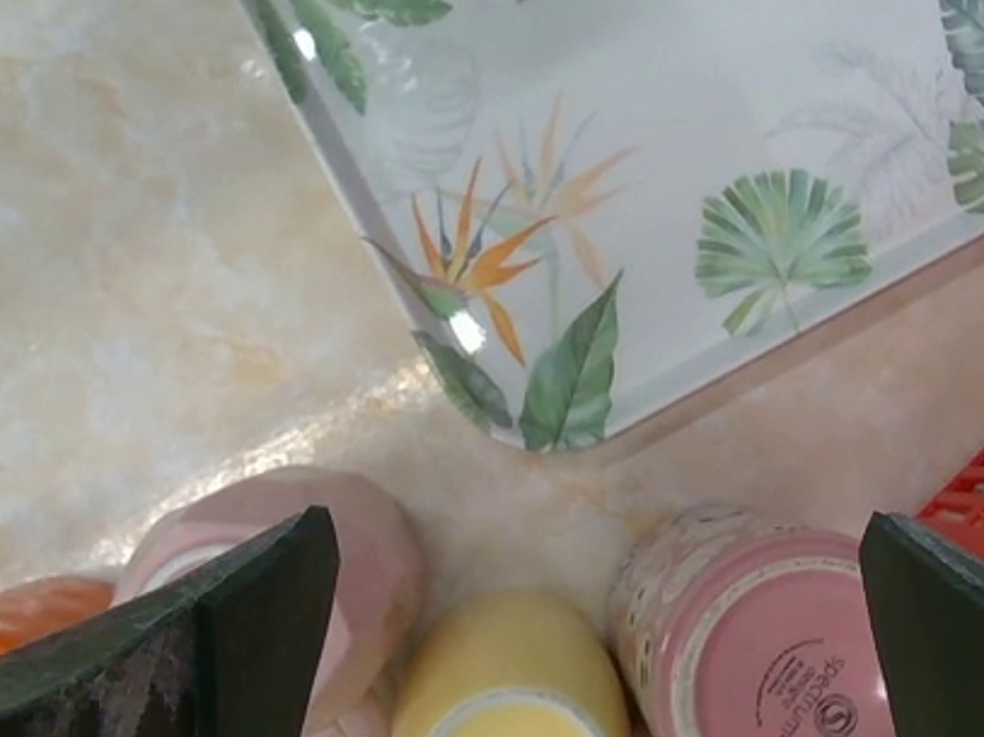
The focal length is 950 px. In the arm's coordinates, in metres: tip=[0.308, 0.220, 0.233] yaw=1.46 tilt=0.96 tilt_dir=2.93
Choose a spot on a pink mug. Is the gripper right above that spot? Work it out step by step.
Pink mug: pixel (738, 622)
Where the gripper would land: (523, 505)
Error right in the picture ~ 0.051 m
Error up in the picture ~ -0.028 m
Picture right, in the arm's axes = (cos(yaw), sin(yaw)) = (cos(1.46), sin(1.46)) = (0.111, 0.994)
Picture up, in the arm's axes = (-sin(yaw), cos(yaw)) = (-0.994, 0.111)
Move = error right * picture right + error up * picture up = 0.051 * (0.111, 0.994) + (-0.028) * (-0.994, 0.111) = (0.033, 0.048) m
Target = tip + move = (0.308, 0.220) + (0.033, 0.048) = (0.341, 0.268) m
Length of the move = sqrt(0.033**2 + 0.048**2) = 0.058 m
Lined up (within 0.02 m)? 0.058 >= 0.02, so no
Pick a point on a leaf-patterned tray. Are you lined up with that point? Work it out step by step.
Leaf-patterned tray: pixel (675, 83)
Where the gripper would land: (523, 505)
Error right in the picture ~ 0.057 m
Error up in the picture ~ 0.165 m
Picture right, in the arm's axes = (cos(yaw), sin(yaw)) = (cos(1.46), sin(1.46)) = (0.111, 0.994)
Picture up, in the arm's axes = (-sin(yaw), cos(yaw)) = (-0.994, 0.111)
Move = error right * picture right + error up * picture up = 0.057 * (0.111, 0.994) + 0.165 * (-0.994, 0.111) = (-0.158, 0.075) m
Target = tip + move = (0.308, 0.220) + (-0.158, 0.075) = (0.150, 0.295) m
Length of the move = sqrt((-0.158)**2 + 0.075**2) = 0.175 m
Lined up (within 0.02 m)? 0.175 >= 0.02, so no
